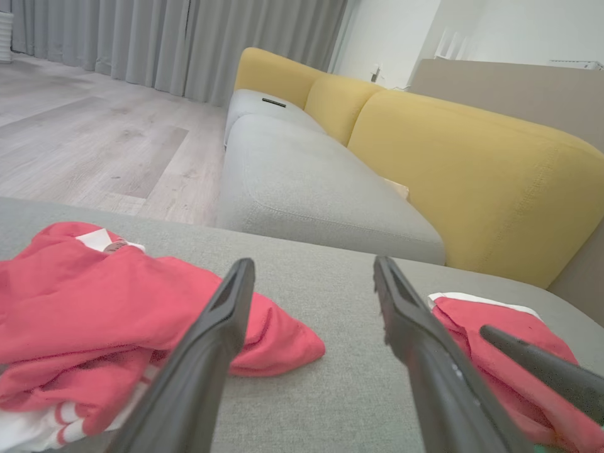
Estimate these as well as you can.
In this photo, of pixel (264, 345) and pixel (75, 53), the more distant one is pixel (75, 53).
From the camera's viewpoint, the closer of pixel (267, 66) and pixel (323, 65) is pixel (267, 66).
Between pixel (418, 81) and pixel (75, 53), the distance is 325 centimetres.
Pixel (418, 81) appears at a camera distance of 175 centimetres.
